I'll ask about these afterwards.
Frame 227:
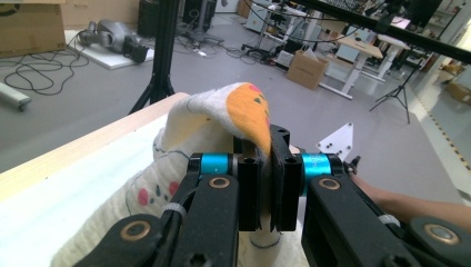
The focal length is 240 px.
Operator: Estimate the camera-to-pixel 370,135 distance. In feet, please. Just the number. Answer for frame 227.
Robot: 8.2
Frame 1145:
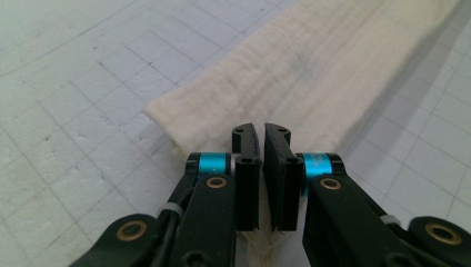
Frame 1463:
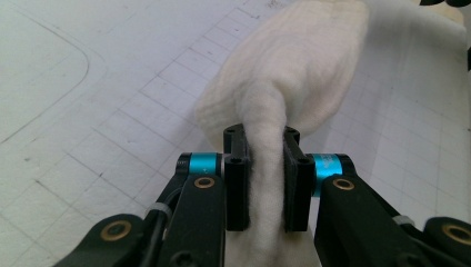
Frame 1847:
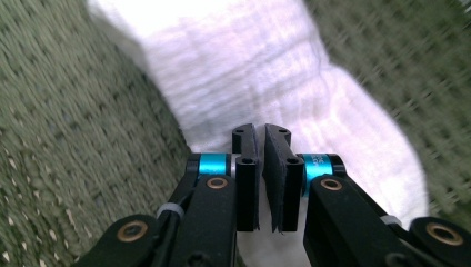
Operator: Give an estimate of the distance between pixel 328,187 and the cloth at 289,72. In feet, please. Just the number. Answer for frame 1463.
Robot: 0.2
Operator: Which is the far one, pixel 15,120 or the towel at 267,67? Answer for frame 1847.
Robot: pixel 15,120
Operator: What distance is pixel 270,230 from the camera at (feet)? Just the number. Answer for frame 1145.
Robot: 0.3
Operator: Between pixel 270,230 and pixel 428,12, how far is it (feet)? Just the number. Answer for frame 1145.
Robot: 0.6
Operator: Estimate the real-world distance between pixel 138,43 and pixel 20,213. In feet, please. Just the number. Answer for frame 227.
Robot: 7.4
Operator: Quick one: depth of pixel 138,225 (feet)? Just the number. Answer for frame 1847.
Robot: 0.2
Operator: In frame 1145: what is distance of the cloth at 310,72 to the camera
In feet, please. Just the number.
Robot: 0.4
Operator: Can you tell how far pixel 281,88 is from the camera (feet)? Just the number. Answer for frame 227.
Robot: 9.4
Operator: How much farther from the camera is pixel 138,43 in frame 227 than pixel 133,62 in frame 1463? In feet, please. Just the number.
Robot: 7.0
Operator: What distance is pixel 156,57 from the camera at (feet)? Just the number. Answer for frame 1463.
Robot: 0.6
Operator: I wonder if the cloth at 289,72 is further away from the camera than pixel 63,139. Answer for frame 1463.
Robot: nope
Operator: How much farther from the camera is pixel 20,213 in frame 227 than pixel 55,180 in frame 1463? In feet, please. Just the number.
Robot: 0.7
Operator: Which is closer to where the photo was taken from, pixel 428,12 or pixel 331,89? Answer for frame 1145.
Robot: pixel 331,89
